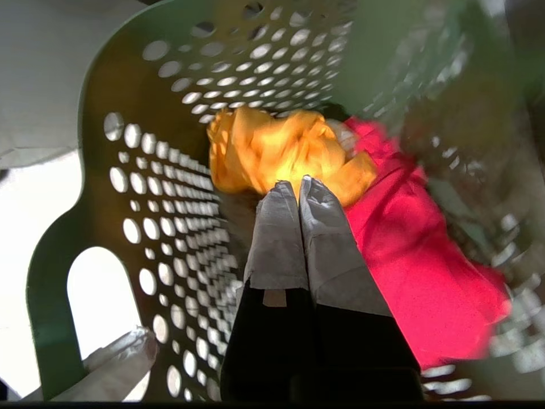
Point x=88, y=282 vs point x=34, y=141: how much deeper into the scene is the first? [inches]
=> It's 8.0 inches farther away.
Which one is closer up, point x=40, y=202 or point x=65, y=133?
=> It's point x=65, y=133.
Which sits closer to the camera, point x=112, y=333 or point x=9, y=310, in this frame?
=> Pretty sure it's point x=112, y=333.
How much distance separates the camera from point x=17, y=225? [inches]
=> 36.3 inches, roughly.
How far off is point x=65, y=133 from point x=88, y=282? [inches]
=> I get 14.4 inches.
How far is point x=112, y=333 away from point x=34, y=141? [inches]
=> Around 17.8 inches.
